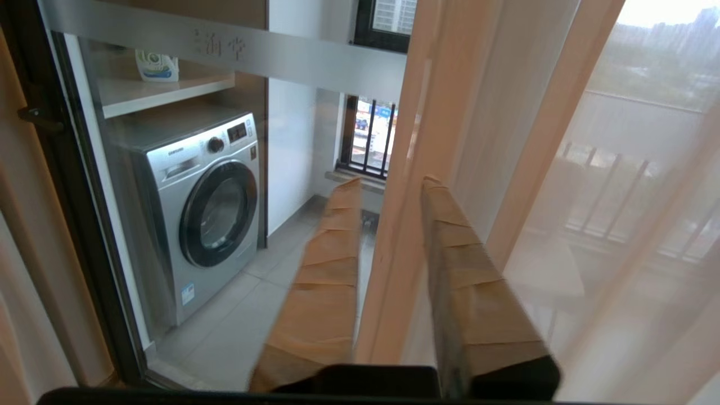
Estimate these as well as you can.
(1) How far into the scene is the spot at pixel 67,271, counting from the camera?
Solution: 1.041 m, roughly.
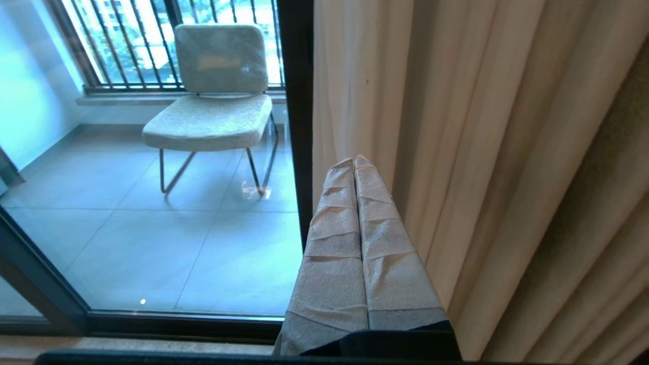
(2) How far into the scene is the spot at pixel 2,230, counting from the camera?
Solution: 0.925 m, roughly.
